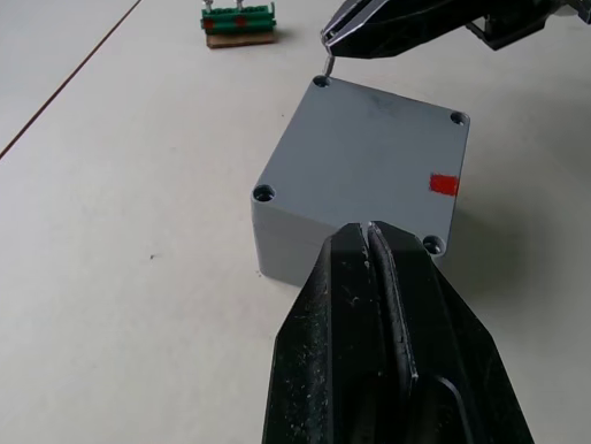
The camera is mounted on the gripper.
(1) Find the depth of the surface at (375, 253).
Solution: Around 8.1 centimeters.
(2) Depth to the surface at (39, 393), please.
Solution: Somewhere near 18.0 centimeters.
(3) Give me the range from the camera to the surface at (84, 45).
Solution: It's 29.1 centimeters away.
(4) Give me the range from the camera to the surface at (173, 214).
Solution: It's about 22.5 centimeters away.
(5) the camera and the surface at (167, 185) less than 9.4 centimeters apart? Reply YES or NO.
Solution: NO
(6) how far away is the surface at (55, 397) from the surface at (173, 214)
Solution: About 8.9 centimeters apart.
